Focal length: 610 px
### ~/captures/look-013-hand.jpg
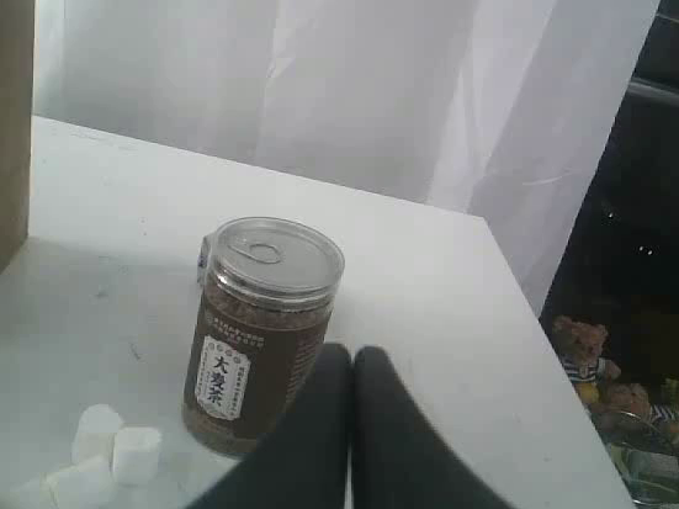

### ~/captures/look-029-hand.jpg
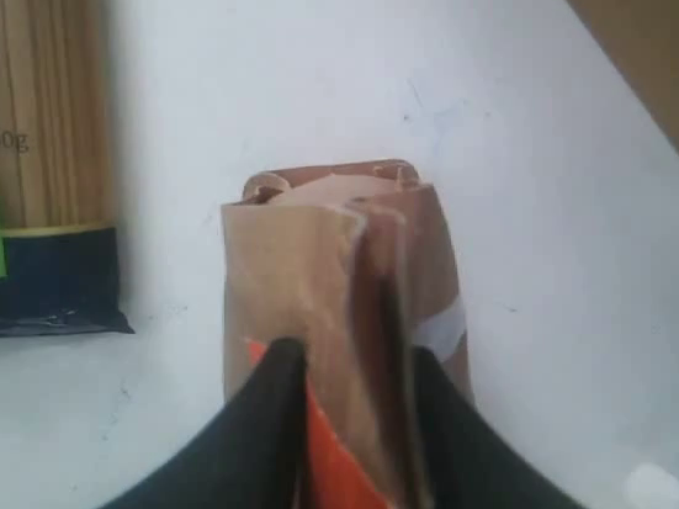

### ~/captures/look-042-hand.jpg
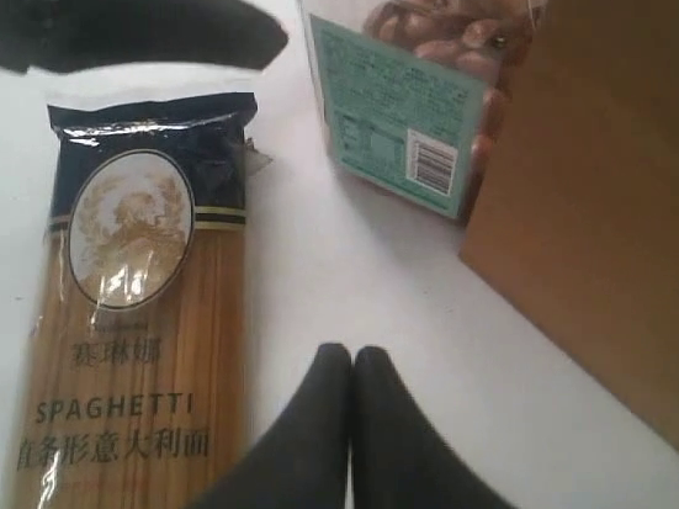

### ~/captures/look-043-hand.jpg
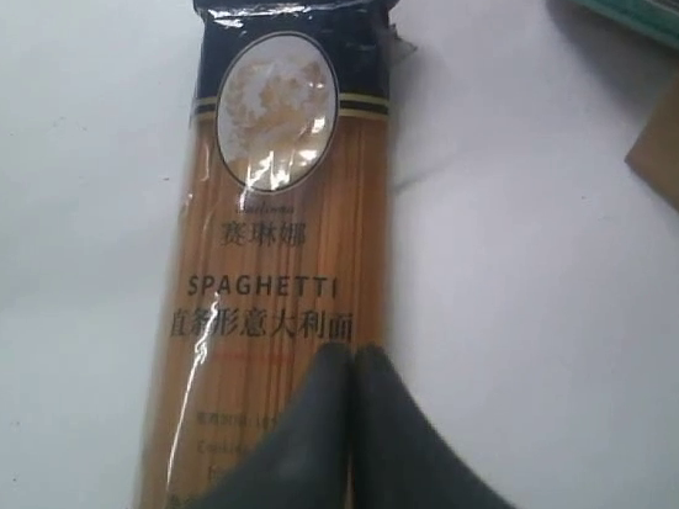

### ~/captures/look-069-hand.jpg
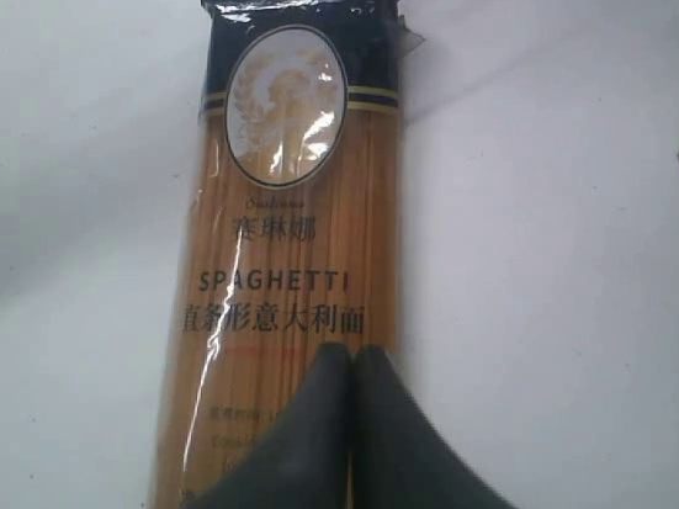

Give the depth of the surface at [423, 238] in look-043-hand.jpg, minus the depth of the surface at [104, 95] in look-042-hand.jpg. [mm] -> -42 millimeters.
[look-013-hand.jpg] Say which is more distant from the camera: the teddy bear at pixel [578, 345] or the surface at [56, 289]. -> The teddy bear at pixel [578, 345].
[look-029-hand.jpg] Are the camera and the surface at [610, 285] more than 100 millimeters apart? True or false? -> True.
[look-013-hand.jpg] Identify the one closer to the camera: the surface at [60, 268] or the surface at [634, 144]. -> The surface at [60, 268].
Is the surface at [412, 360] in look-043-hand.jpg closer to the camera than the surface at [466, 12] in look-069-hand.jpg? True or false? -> True.
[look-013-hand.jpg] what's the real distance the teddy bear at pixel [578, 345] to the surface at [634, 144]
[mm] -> Approx. 653 millimeters.
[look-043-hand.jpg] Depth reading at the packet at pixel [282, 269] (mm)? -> Approx. 230 millimeters.
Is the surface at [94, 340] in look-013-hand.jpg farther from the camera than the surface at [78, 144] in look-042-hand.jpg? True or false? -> True.
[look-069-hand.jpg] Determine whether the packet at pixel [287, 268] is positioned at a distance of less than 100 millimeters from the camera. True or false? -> False.
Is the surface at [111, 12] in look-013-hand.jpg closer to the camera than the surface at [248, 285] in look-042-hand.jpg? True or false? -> False.
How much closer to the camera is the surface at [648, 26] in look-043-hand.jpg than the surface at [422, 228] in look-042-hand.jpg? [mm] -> 47 millimeters.
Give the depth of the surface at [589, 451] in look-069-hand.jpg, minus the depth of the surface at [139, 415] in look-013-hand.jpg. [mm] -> -158 millimeters.
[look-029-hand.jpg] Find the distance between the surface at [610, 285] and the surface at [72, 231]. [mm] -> Approx. 209 millimeters.
